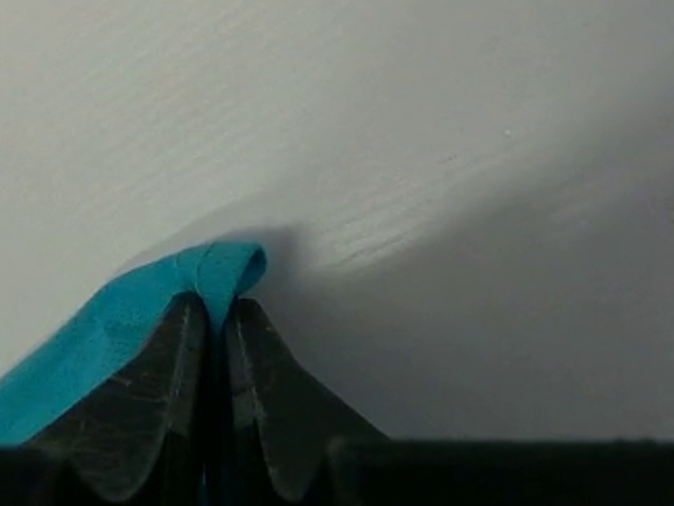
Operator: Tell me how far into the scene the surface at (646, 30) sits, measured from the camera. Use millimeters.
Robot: Approx. 128 mm.
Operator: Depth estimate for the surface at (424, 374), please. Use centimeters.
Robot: Approx. 14.1 cm.
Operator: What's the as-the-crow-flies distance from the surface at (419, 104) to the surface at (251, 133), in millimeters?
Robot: Approx. 31 mm.
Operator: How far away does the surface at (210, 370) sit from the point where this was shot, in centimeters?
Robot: Approx. 13.0 cm.
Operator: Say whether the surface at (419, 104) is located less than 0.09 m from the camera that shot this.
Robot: No.
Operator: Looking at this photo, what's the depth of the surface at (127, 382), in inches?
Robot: Approx. 3.8 in.
